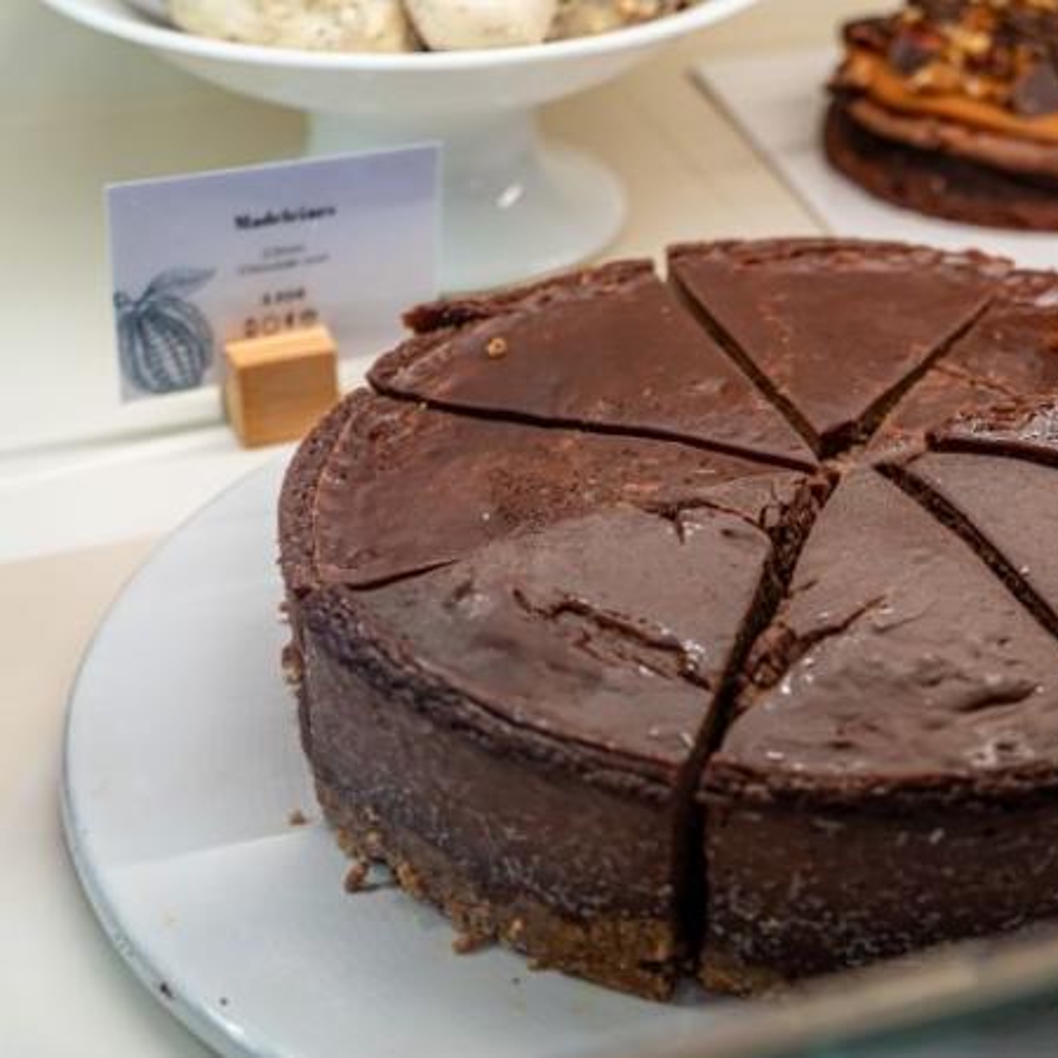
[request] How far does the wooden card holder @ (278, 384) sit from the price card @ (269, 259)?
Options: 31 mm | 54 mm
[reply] 31 mm
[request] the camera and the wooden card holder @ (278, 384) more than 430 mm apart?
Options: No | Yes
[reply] Yes
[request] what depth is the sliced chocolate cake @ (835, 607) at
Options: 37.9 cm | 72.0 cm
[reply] 72.0 cm
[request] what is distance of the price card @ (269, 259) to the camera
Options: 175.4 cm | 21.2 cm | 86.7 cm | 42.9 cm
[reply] 86.7 cm
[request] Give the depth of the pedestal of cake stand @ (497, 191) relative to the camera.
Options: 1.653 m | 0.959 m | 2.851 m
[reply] 0.959 m
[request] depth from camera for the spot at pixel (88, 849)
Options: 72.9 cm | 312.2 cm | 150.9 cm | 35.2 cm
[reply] 72.9 cm
